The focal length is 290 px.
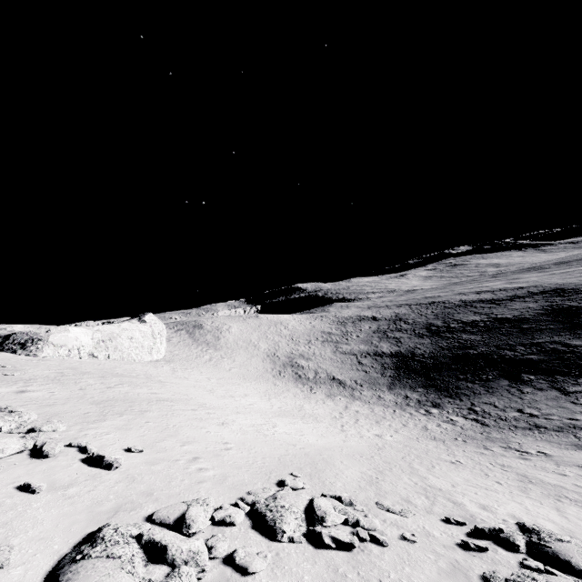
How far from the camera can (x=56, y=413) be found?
15.2 meters

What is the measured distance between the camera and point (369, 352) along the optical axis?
59.8 meters

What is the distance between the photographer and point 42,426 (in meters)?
12.6

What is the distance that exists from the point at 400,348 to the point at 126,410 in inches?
2055

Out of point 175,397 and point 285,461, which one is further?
point 175,397

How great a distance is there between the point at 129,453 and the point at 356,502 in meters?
9.49

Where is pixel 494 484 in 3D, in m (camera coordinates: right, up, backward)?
(10.60, -10.08, -15.17)

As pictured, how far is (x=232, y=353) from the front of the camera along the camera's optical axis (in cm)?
5866

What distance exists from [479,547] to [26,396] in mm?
22981

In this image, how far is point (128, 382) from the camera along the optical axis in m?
26.8

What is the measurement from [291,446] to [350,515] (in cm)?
865

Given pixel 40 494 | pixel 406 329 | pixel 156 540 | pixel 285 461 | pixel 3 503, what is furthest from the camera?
pixel 406 329

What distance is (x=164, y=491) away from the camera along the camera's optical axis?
991 cm

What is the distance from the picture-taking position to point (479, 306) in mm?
72938

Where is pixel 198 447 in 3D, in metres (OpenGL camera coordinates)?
(-4.60, -7.82, -14.51)

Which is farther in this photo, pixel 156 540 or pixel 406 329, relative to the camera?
pixel 406 329

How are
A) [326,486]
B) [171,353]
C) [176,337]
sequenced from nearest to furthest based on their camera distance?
[326,486] → [171,353] → [176,337]

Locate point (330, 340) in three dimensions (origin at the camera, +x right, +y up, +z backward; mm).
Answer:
(9482, -11879, -69750)

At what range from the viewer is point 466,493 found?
13.8 metres

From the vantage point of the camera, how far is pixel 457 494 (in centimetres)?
1362

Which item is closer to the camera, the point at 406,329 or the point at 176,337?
the point at 176,337

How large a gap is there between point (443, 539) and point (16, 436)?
16.4 m

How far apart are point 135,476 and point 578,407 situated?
35.7 meters
